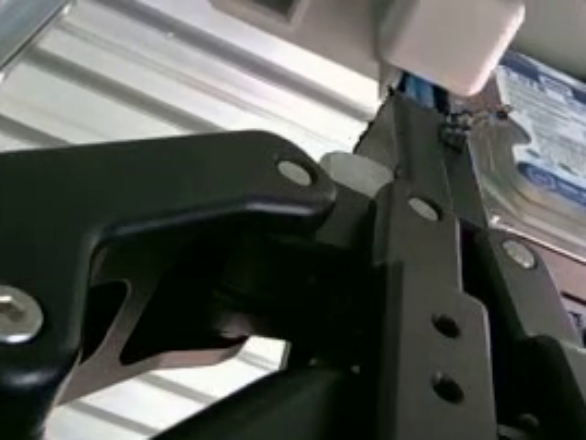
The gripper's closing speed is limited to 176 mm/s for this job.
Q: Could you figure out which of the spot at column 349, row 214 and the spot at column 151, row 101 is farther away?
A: The spot at column 151, row 101.
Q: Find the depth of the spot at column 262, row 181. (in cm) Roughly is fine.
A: Around 11 cm.
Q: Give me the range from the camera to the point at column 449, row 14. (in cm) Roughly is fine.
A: Around 21 cm.
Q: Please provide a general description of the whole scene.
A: The view is dominated by a dark mechanical gripper with jointed links, seen at close range. Behind it are a pale ridged surface, a light-coloured rounded object at the top, and a metallic item with a blue and white label at the right.
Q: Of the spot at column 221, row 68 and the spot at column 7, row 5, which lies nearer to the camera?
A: The spot at column 7, row 5.
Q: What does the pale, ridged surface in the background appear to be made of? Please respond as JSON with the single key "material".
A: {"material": "metal"}
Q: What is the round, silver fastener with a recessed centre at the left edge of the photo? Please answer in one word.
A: Screw
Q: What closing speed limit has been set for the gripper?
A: The gripper's closing speed is limited to 176 mm/s.
